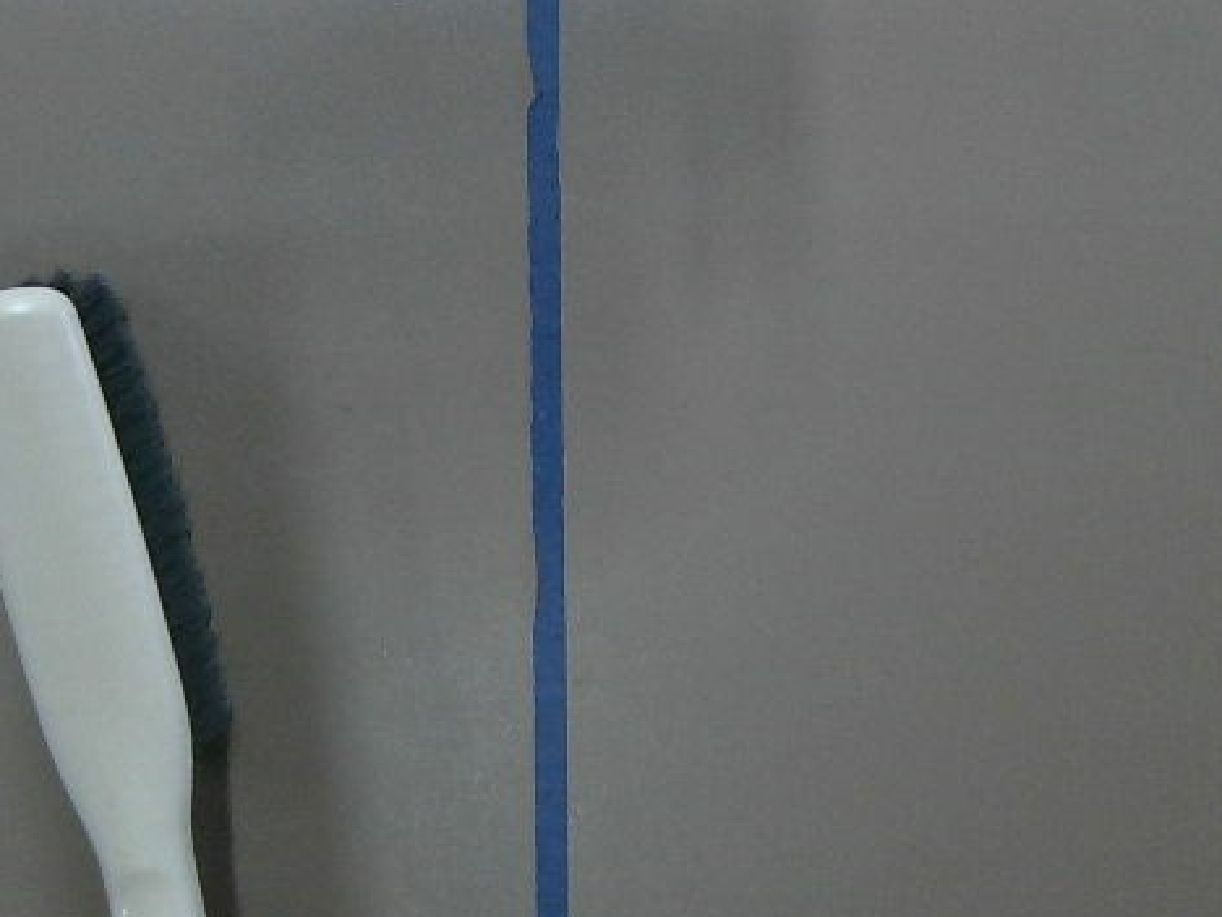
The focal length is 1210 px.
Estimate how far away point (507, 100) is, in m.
0.366
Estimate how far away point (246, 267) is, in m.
0.368
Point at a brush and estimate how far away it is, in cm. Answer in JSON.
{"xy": [43, 377], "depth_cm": 32.6}
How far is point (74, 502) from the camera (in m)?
0.329
